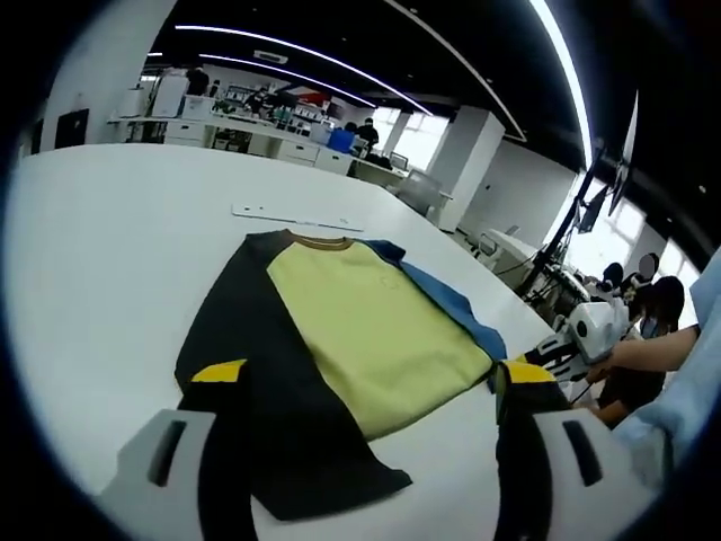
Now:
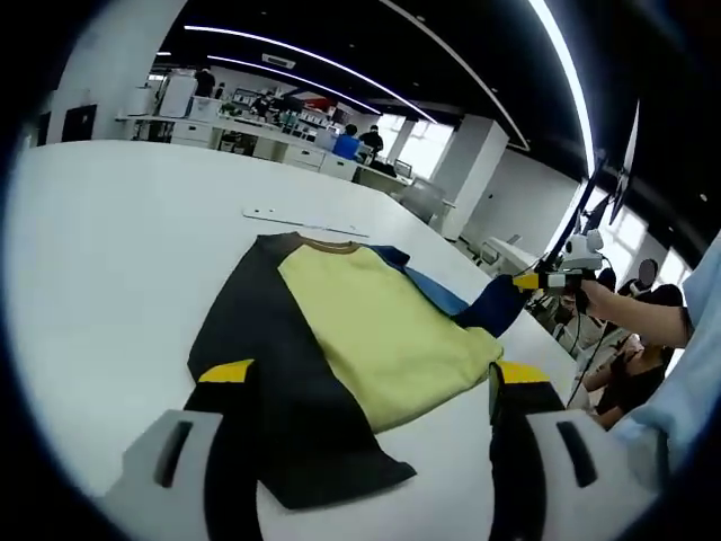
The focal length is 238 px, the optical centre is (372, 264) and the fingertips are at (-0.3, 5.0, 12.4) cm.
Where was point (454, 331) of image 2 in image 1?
[452, 329]
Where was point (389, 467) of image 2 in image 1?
[384, 475]
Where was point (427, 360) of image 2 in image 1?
[423, 360]
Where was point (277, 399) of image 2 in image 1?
[267, 404]
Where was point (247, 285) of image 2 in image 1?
[235, 286]
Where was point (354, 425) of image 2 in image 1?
[346, 433]
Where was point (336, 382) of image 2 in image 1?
[326, 388]
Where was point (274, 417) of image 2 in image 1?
[263, 425]
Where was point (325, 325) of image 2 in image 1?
[314, 328]
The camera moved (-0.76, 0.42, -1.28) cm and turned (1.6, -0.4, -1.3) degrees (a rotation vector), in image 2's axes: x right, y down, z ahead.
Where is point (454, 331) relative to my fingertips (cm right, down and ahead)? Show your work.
Same point in image 1: (452, 329)
Lens distortion: small
Corrected for the turn = (452, 329) rotated by (-1.6, 0.4, 1.3) degrees = (453, 338)
Shift in y = 338 - 331 = 7 px, too small to triangulate
Depth by eye ~ 33.3 cm
Right of the camera ~ 12.4 cm
Down from the camera ~ 10.2 cm
From the fingertips = (right, down, depth) - fingertips = (12.4, 10.2, 33.3) - (-0.3, 5.0, 12.4) = (12.7, 5.2, 20.9) cm
Between the fingers? no
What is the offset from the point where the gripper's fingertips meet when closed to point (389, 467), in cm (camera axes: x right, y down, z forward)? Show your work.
Same point in image 1: (384, 475)
Lens distortion: too large to triangulate
Depth by eye ~ 13.2 cm
Right of the camera ~ 1.3 cm
Down from the camera ~ 15.5 cm
From the fingertips = (right, down, depth) - fingertips = (1.3, 15.5, 13.2) - (-0.3, 5.0, 12.4) = (1.6, 10.5, 0.8) cm
Between the fingers? no
